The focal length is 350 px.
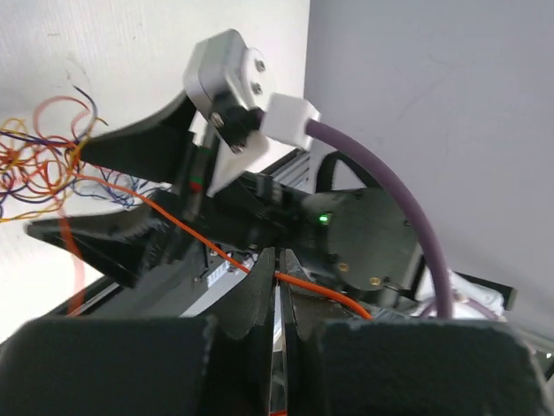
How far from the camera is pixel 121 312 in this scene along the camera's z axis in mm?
470

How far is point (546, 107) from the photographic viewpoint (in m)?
0.59

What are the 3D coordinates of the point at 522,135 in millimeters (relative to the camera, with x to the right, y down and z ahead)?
(453, -133, 630)

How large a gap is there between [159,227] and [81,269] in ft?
0.88

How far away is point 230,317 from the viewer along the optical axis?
75mm

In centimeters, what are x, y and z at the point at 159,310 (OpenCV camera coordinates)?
(-18.2, 15.9, 53.8)

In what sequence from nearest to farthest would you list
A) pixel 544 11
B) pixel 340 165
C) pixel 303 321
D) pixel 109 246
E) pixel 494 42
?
pixel 303 321 → pixel 109 246 → pixel 544 11 → pixel 494 42 → pixel 340 165

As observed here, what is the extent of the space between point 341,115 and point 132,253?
0.65 m

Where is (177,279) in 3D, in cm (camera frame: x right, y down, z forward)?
(-15.9, 11.4, 55.5)

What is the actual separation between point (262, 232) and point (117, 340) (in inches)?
8.00

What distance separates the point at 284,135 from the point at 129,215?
0.346 feet

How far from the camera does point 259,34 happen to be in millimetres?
559

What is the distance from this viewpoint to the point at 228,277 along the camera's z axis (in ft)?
2.30

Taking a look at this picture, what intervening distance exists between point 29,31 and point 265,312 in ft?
1.11

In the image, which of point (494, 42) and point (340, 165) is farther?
point (340, 165)

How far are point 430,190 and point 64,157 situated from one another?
691 mm

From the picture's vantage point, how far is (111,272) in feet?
0.79

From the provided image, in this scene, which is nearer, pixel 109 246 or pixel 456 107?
pixel 109 246

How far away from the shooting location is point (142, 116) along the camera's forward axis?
411 millimetres

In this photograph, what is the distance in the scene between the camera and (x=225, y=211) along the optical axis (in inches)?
8.94

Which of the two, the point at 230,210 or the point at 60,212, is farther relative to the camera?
the point at 60,212

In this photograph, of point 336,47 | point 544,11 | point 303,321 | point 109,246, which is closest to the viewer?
point 303,321

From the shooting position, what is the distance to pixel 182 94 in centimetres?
24.2
